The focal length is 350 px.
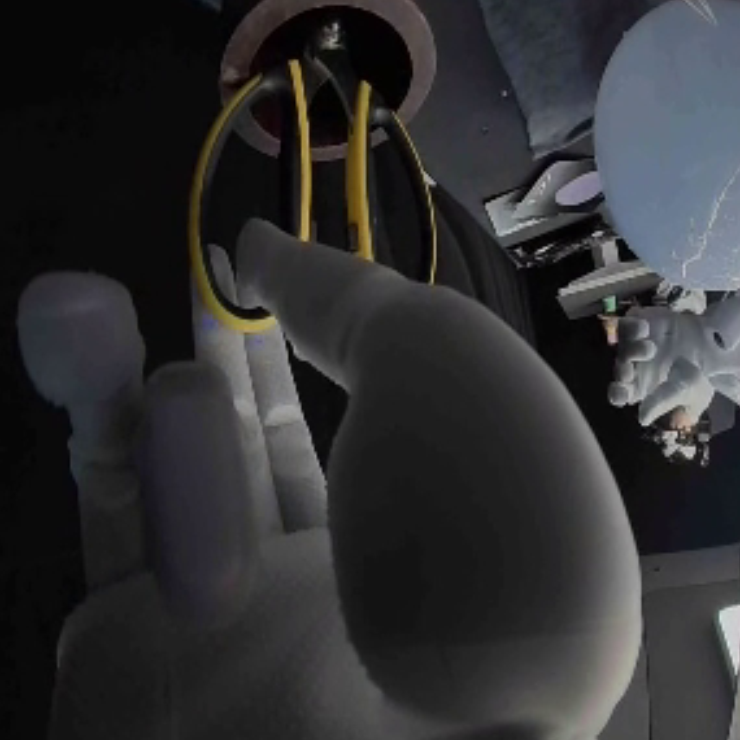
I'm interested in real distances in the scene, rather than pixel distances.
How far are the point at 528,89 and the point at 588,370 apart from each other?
2918mm

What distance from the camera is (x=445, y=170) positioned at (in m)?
0.390

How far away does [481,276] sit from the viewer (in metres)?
1.616

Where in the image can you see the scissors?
[294, 180]

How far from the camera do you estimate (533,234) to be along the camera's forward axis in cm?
67.1

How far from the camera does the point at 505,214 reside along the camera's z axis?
0.545 metres

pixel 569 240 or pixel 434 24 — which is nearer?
pixel 434 24

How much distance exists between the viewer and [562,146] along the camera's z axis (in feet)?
1.213

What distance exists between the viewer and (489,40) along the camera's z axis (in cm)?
22.8

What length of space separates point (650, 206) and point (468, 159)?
0.775ft

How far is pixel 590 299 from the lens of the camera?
187.9cm

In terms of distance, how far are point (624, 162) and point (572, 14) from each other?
108 mm

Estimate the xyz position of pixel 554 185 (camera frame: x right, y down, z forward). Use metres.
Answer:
(0.282, -0.221, 0.464)

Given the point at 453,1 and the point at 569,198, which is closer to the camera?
the point at 453,1

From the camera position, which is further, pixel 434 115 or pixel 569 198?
pixel 569 198

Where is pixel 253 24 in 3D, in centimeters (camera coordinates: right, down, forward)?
(-3.9, -9.7, 9.5)

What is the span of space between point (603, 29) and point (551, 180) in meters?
0.250

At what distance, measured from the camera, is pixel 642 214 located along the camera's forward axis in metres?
0.196
